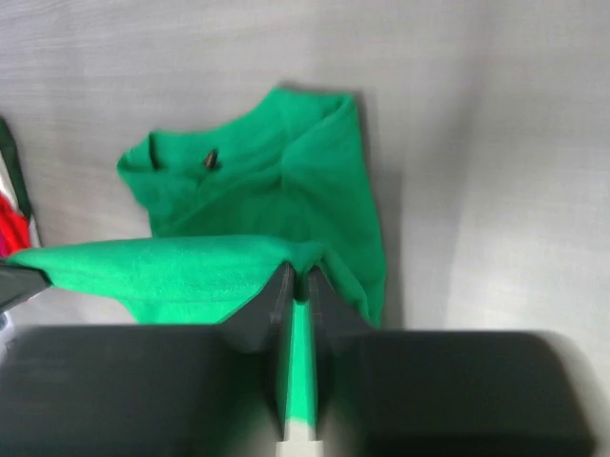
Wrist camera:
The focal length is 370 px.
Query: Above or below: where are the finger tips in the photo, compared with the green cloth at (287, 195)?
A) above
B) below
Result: B) below
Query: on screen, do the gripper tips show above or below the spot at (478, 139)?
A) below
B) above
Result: A) below
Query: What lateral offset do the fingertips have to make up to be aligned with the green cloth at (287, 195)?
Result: 1.0 cm to the left
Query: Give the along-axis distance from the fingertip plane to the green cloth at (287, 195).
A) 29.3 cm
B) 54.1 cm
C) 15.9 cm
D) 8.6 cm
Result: D) 8.6 cm
